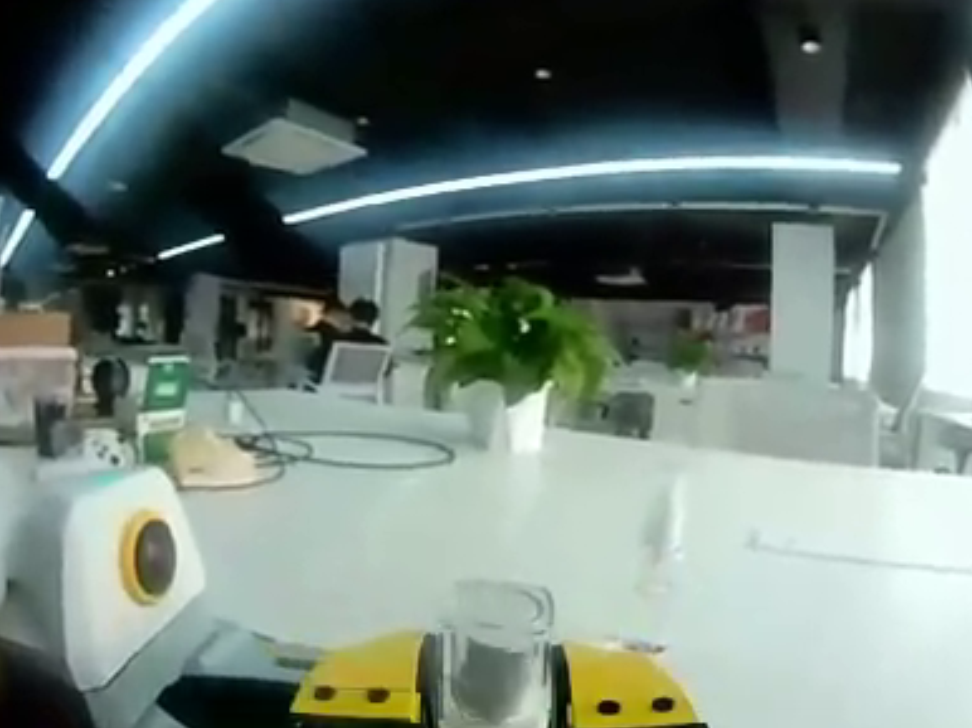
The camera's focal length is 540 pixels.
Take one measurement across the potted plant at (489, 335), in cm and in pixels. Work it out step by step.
Physical span ~ 27.6 cm
Edge pixels: (441, 287), (548, 394)
Span in the image = sqrt((548 - 441)**2 + (394 - 287)**2) = 151 px
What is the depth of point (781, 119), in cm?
288.4
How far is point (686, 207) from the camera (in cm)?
462.0
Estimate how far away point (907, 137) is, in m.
2.687
